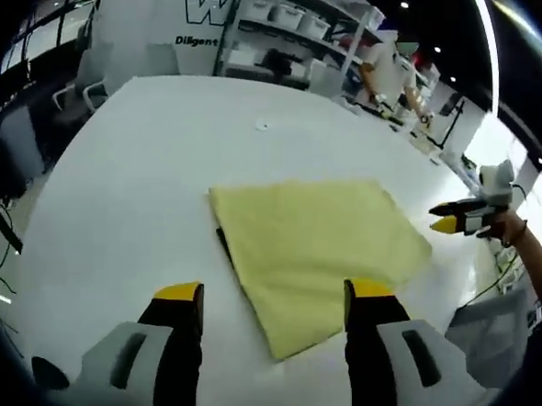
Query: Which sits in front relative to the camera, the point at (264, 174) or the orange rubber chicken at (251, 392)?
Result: not visible
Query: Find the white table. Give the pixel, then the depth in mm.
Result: (121, 187), 219 mm
